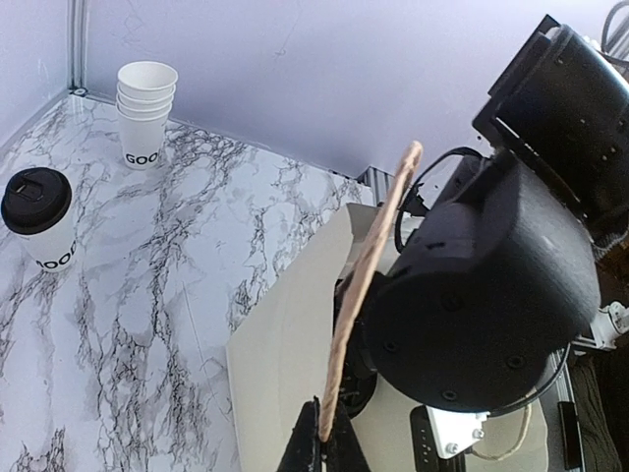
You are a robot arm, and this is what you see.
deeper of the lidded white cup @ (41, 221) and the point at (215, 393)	The point at (215, 393)
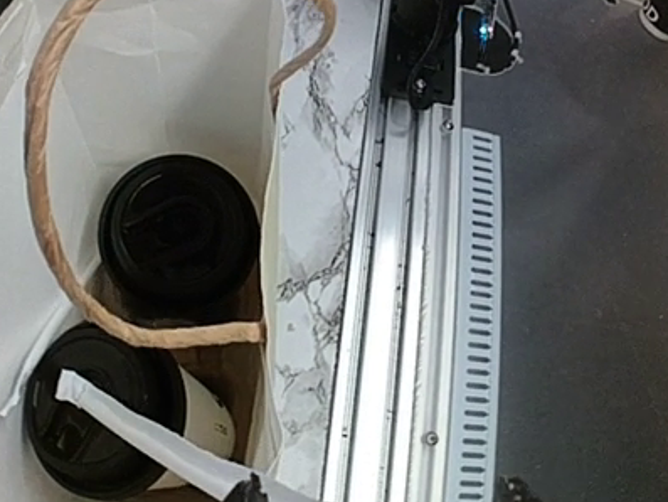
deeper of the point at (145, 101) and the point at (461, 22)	The point at (461, 22)
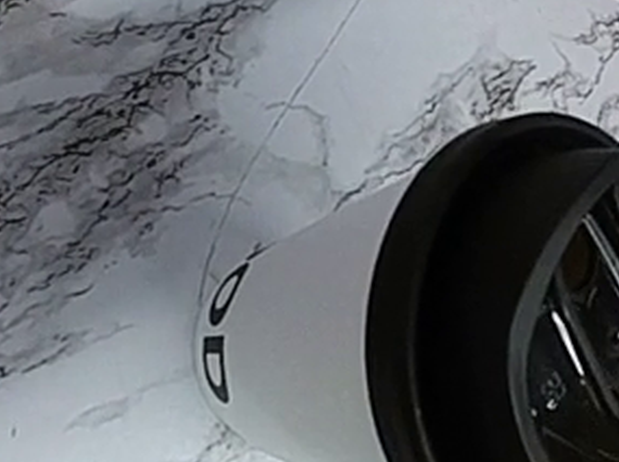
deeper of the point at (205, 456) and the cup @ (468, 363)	The point at (205, 456)
